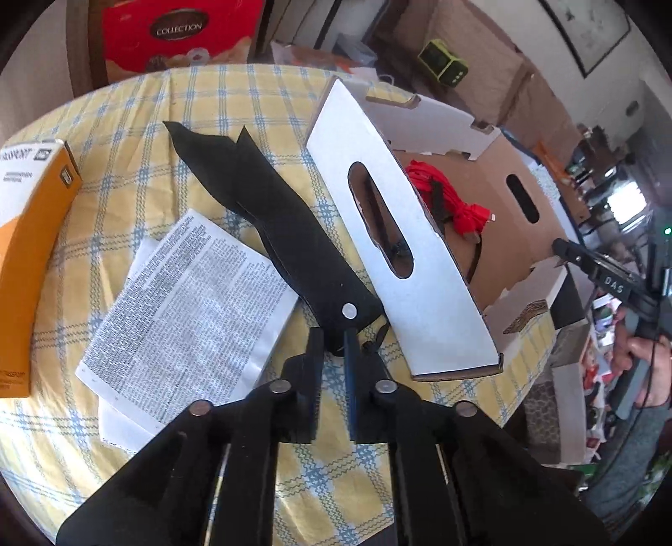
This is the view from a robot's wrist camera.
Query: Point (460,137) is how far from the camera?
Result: It's roughly 0.23 metres from the lens.
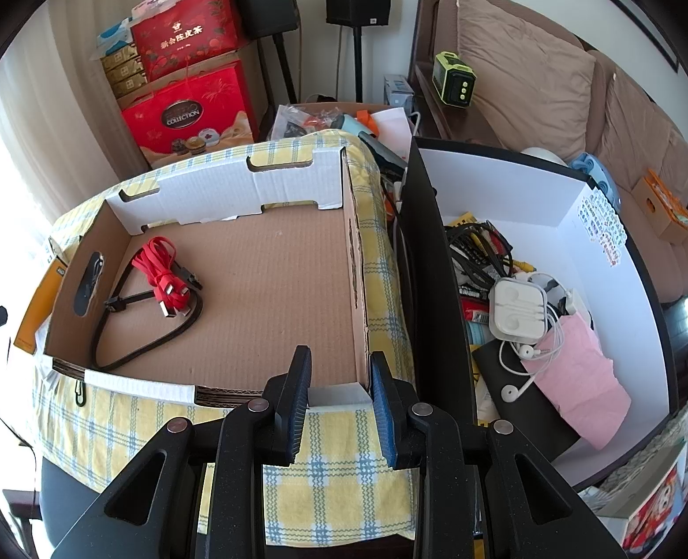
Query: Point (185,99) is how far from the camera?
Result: It's roughly 0.45 metres from the lens.
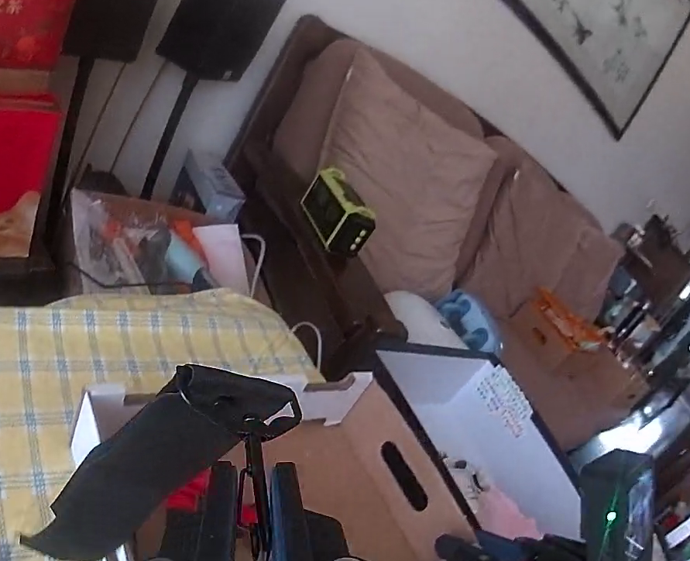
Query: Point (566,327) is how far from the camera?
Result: It's roughly 1.52 metres from the lens.
